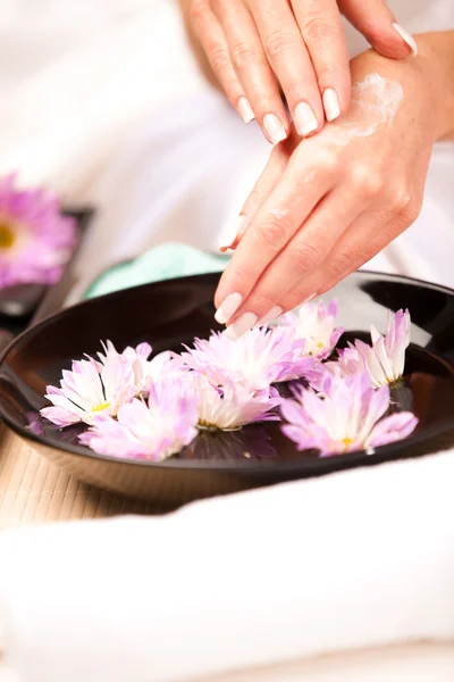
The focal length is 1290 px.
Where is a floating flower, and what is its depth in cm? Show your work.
Pixel: (344, 416)
Edge pixels: (283, 415), (415, 417)
Span in the image = √((415 - 283)² + (417 - 415)²) = 132 px
True span ≈ 6.3 cm
Depth = focal length · true span / span in the image = 1290 · 6.3 / 132 = 61.6 cm
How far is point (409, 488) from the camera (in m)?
0.548
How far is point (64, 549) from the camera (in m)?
0.542
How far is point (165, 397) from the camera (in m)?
0.624
